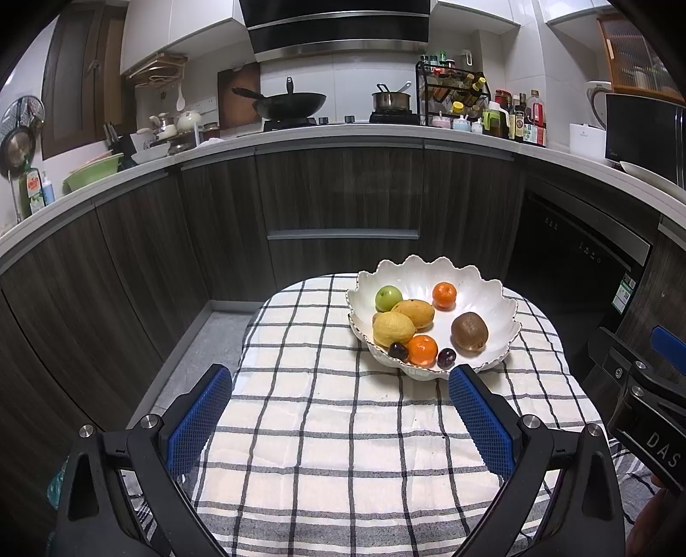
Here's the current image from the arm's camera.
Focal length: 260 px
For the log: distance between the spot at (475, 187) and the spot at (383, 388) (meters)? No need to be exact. 0.82 meters
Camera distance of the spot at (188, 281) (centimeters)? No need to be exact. 106 centimeters
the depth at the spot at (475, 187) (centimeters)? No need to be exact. 82 centimeters
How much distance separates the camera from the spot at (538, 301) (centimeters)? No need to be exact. 72 centimeters
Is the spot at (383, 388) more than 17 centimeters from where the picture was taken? yes
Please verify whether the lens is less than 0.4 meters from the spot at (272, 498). yes
